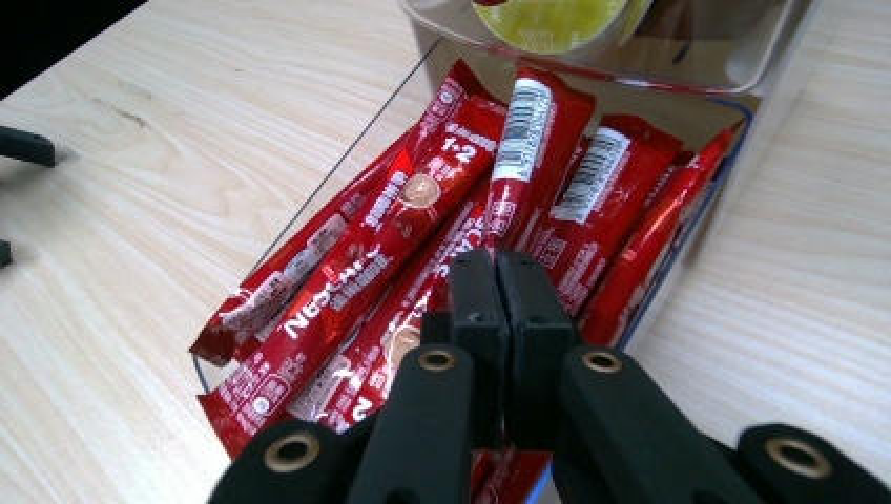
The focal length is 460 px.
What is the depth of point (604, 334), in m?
0.120
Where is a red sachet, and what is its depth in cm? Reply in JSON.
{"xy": [610, 309], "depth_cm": 12.2}
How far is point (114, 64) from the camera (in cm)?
42.9
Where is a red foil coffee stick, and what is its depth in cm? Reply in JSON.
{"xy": [551, 110], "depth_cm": 11.3}
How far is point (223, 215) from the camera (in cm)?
28.2
